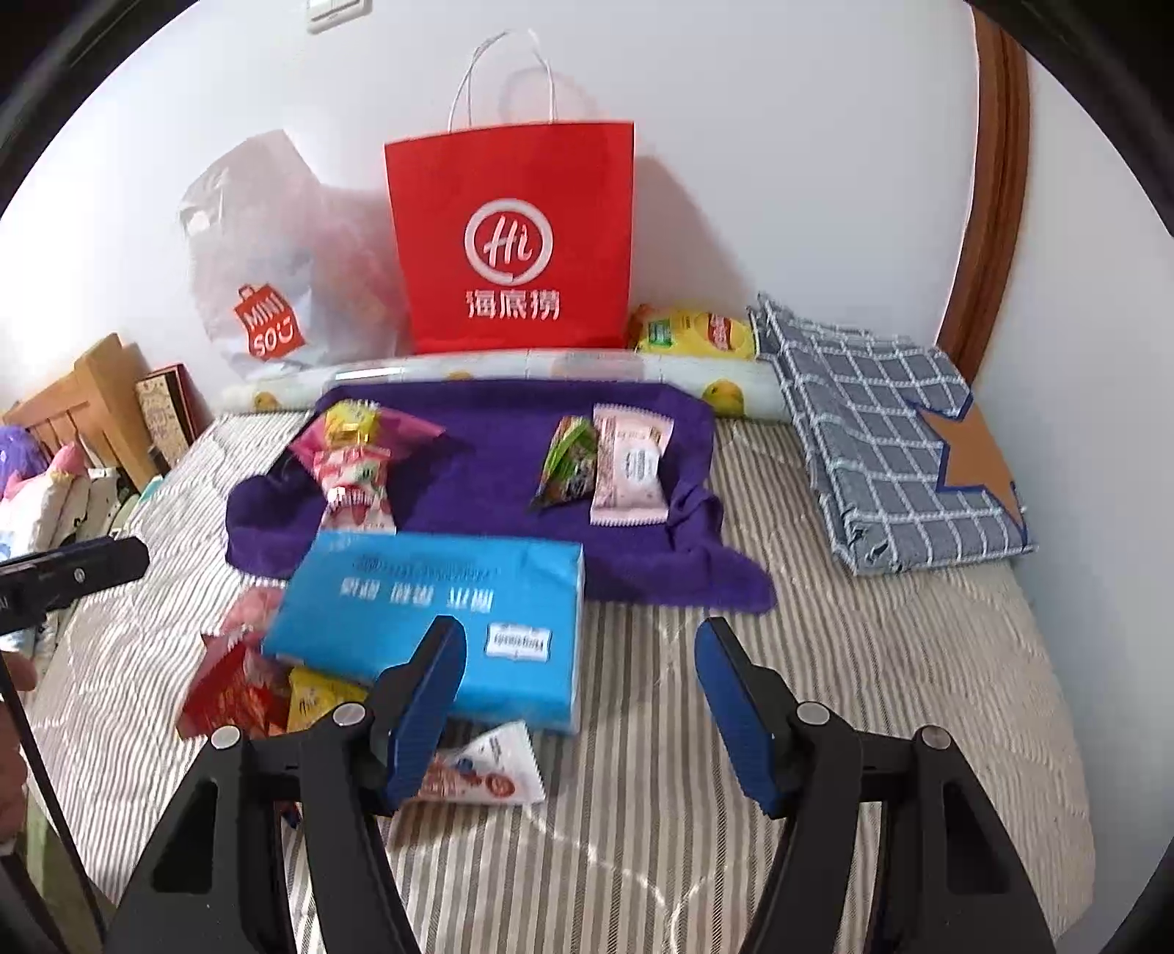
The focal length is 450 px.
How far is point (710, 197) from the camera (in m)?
0.399
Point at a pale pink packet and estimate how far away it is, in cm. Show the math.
Location: (633, 439)
Edges: (629, 524), (633, 408)
Span in the image = √((633 − 629)² + (524 − 408)²) = 116 px
Physical span ≈ 7.9 cm
Distance from the camera = focal length × physical span ÷ span in the image = 450 × 7.9 ÷ 116 = 30.6 cm
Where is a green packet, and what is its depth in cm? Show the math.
Location: (569, 468)
Edges: (560, 502), (587, 418)
Span in the image = √((587 − 560)² + (502 − 418)²) = 88 px
Physical span ≈ 6.1 cm
Distance from the camera = focal length × physical span ÷ span in the image = 450 × 6.1 ÷ 88 = 31.2 cm
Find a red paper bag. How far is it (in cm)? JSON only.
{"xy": [511, 220], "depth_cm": 34.4}
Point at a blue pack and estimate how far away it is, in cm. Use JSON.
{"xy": [360, 604], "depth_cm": 19.3}
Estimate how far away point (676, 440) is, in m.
0.338
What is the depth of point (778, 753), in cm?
6.5
